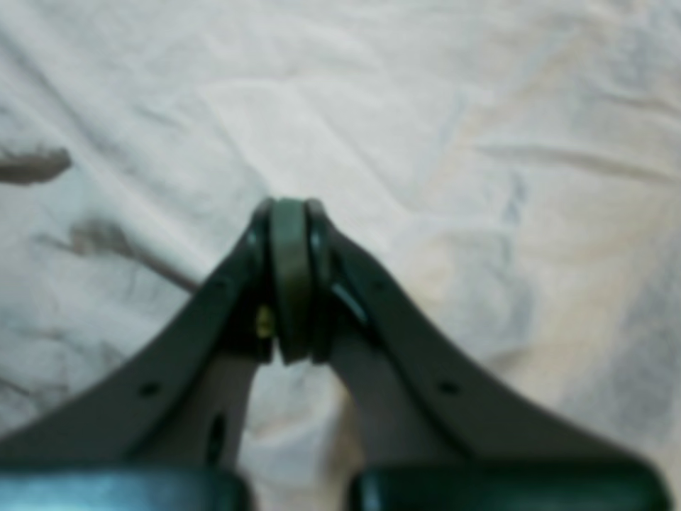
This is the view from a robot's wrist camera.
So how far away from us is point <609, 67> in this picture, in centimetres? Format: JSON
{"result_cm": 15.1}

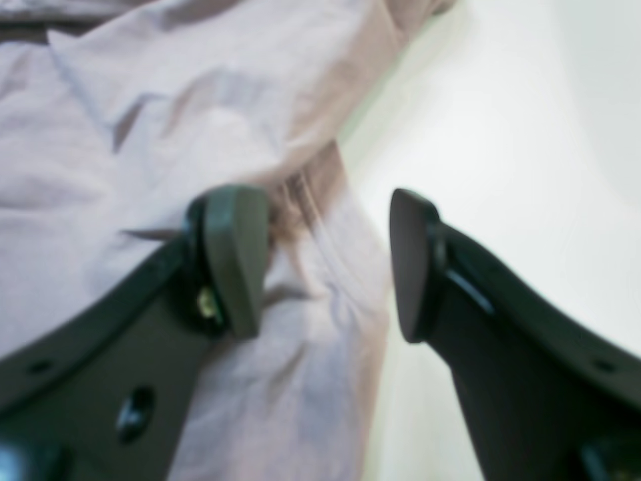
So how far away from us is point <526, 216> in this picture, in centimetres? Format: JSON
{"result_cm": 17.5}

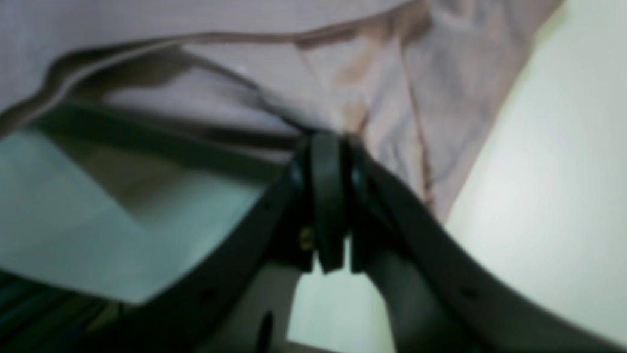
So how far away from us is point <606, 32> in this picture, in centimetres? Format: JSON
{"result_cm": 13.0}

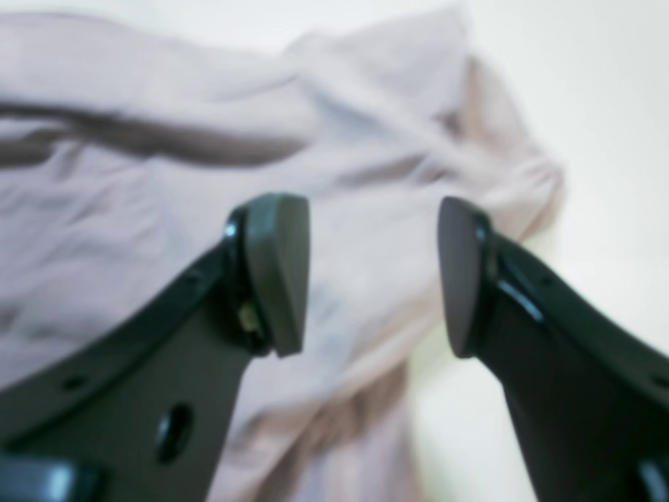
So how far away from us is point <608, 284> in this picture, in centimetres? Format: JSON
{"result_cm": 19.5}

